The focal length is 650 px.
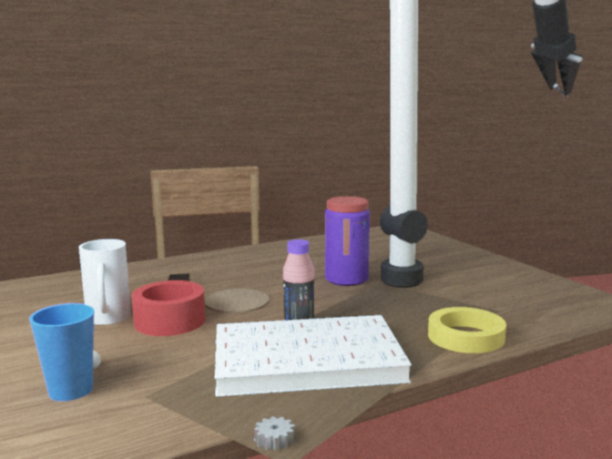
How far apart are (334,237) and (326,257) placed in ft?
0.157

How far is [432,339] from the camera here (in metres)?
0.903

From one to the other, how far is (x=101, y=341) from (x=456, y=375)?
0.489 metres

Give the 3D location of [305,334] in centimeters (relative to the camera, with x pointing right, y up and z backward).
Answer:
(0.0, -14.2, -87.2)

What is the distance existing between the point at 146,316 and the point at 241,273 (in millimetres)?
297

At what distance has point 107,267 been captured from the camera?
0.956m

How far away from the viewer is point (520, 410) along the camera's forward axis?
7.854 feet

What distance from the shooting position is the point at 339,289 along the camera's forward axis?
3.660 feet

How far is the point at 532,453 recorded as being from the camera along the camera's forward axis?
83.90 inches

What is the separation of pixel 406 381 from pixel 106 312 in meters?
0.449

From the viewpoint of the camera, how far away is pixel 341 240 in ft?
3.624

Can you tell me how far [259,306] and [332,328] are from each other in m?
0.178

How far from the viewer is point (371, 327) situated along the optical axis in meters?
0.893

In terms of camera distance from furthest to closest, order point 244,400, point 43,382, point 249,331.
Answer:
1. point 249,331
2. point 43,382
3. point 244,400

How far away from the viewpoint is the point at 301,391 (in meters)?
0.771

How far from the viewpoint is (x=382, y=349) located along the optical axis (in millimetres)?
825

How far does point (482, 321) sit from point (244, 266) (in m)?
0.489

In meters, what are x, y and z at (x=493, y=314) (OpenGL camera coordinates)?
(0.272, -0.124, -0.933)

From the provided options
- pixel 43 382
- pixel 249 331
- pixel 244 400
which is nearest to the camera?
pixel 244 400

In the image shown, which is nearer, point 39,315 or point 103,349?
point 39,315

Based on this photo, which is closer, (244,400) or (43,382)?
(244,400)

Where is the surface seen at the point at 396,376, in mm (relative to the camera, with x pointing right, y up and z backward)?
(110, -179, -785)
